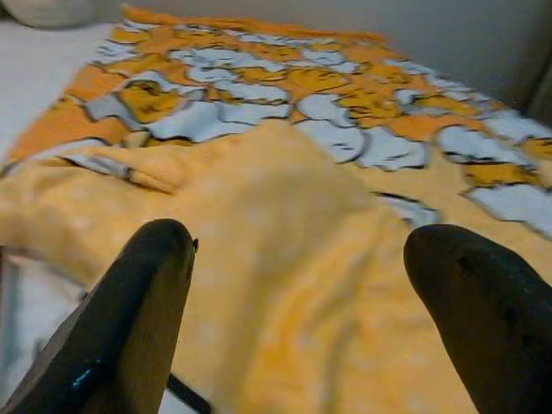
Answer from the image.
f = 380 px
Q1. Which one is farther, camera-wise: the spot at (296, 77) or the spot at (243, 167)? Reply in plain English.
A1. The spot at (296, 77) is more distant.

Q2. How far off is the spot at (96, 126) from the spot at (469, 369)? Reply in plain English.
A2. They're about 47.5 centimeters apart.

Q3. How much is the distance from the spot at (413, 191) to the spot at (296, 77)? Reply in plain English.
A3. approx 43.4 centimeters

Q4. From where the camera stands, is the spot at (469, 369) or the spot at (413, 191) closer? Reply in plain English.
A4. It looks like the spot at (469, 369) is nearer.

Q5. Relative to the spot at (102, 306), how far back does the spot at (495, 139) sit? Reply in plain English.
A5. Close to 50.0 centimeters.

